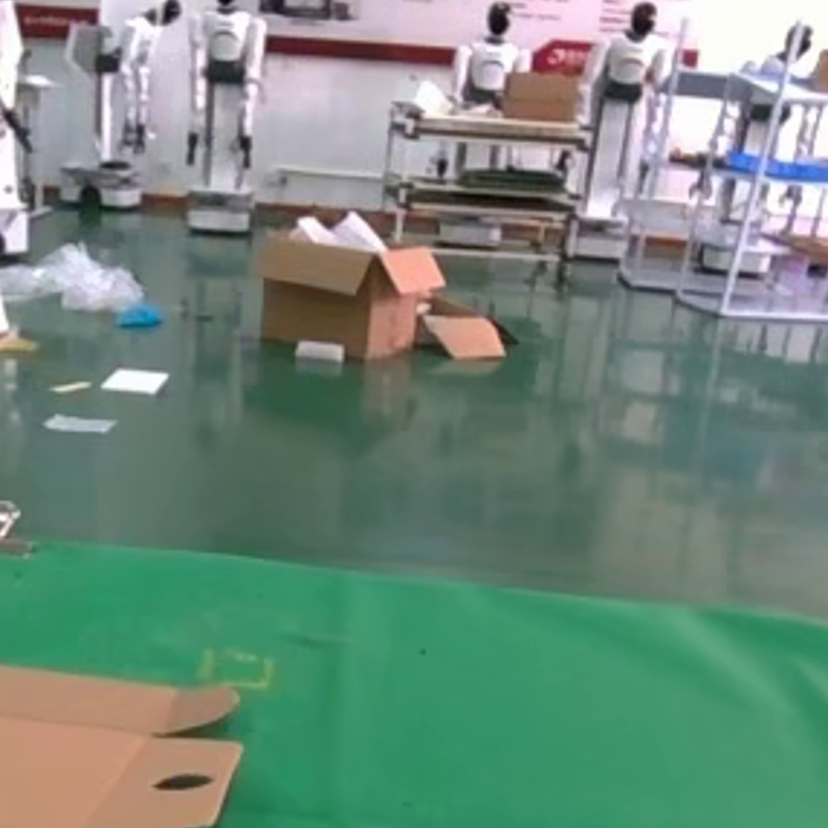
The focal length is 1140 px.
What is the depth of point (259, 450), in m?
3.292
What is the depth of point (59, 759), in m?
0.496
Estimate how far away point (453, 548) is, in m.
2.792
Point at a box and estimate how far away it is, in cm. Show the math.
Position in the image: (351, 296)
Edge pixels: (264, 293), (417, 307)
Apparent span = √((417 - 264)² + (307 - 293)²) = 154 px
True span ≈ 56.9 cm
Depth = focal length · true span / apparent span = 1140 · 56.9 / 154 = 421.2 cm
